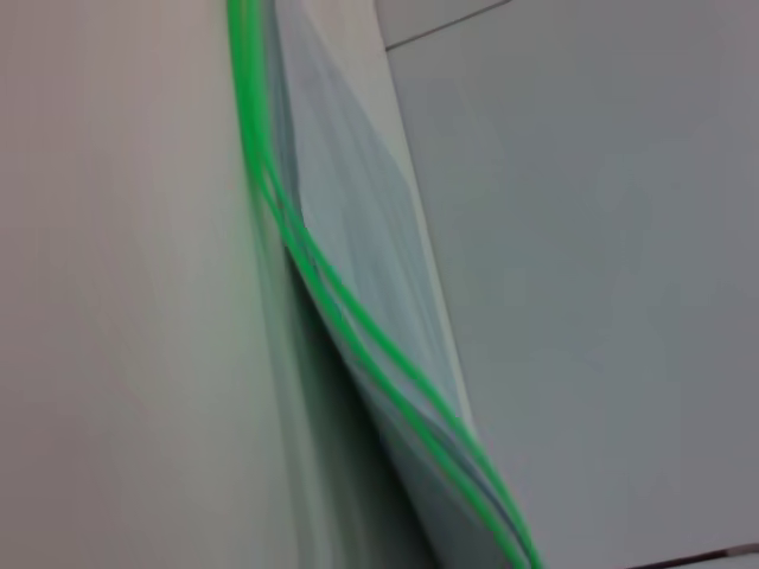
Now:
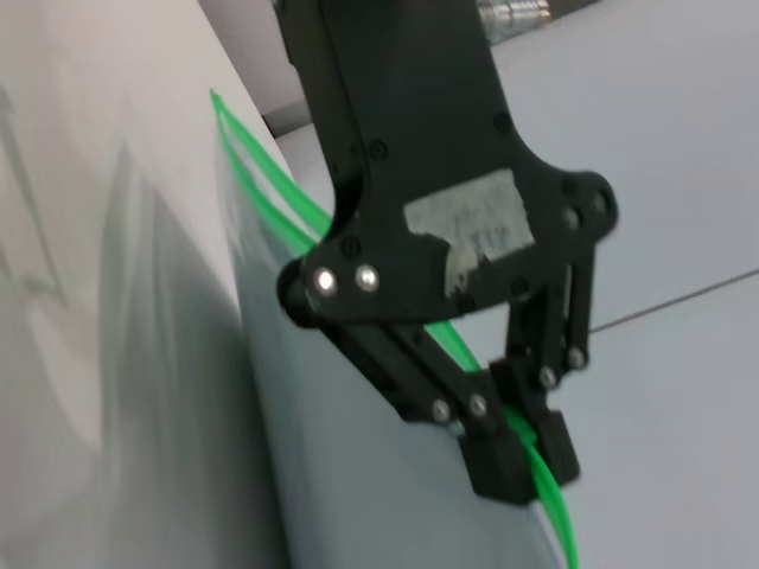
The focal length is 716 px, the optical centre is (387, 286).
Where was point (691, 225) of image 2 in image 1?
out of view
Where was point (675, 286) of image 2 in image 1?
out of view
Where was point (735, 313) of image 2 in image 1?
out of view
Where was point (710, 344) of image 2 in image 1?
out of view
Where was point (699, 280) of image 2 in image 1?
out of view
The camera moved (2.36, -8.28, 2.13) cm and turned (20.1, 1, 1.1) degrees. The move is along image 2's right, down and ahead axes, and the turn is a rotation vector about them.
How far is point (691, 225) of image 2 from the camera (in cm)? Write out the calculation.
Same point in image 1: out of view, so can't triangulate
Estimated depth ≈ 60.0 cm
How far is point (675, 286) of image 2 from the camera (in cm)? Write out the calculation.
Same point in image 1: out of view, so can't triangulate
Estimated depth ≈ 57.9 cm
